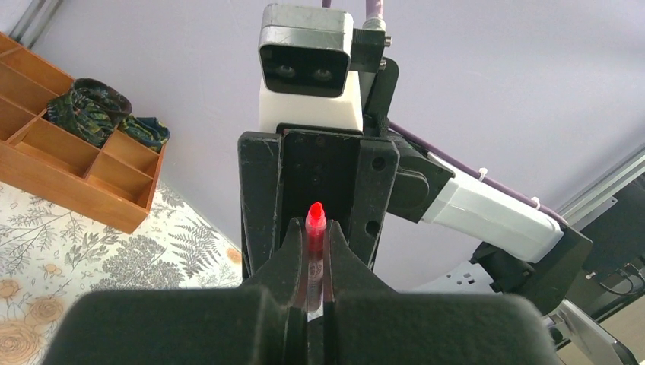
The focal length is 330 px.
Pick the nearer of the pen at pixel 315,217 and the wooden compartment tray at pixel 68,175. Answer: The pen
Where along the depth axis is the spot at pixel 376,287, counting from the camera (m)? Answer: 0.077 m
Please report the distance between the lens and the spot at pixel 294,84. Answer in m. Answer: 0.170 m
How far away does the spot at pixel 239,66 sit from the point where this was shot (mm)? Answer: 656 mm
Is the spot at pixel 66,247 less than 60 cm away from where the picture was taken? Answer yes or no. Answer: Yes
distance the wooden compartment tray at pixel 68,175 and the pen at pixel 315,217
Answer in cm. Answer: 42.0 cm
